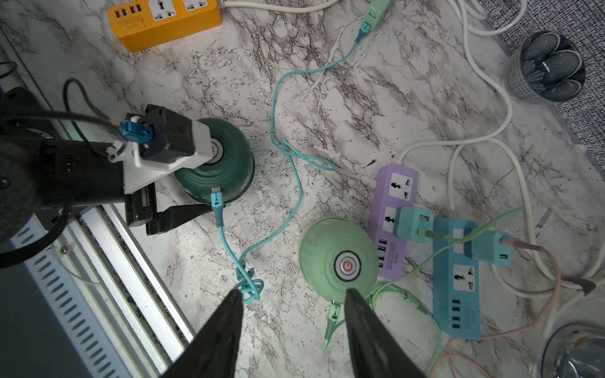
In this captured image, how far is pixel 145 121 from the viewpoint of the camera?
0.163 metres

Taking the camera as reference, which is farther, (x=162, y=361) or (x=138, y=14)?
(x=138, y=14)

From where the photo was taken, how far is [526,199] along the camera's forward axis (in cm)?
36.6

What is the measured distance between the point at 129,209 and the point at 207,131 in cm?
11.9

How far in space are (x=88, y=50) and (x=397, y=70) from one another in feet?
1.707

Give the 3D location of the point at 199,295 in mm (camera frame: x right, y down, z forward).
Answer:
(-138, 152, 307)

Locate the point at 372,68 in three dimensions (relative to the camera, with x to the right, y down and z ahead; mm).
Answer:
(141, -193, 381)

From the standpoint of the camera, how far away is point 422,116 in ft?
1.239

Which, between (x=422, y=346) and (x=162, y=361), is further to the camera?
(x=422, y=346)

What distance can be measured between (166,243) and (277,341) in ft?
0.690

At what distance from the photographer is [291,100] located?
35.9 centimetres

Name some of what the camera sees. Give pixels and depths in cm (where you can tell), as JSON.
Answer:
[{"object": "mint green grinder", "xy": [327, 242], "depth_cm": 22.2}, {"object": "purple power strip", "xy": [393, 202], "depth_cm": 32.0}, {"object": "dark green grinder", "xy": [235, 157], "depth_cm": 22.6}, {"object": "teal cable", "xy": [221, 233]}, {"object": "marble tabletop", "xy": [327, 98], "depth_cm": 36.6}, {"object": "light green adapter", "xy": [376, 13], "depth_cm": 35.6}]

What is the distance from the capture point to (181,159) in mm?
172

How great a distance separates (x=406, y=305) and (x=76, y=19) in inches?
26.82

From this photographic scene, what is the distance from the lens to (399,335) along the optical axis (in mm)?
325

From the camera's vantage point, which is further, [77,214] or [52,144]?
[77,214]

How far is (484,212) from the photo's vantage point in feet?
1.198

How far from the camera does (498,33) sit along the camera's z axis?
1.292 feet
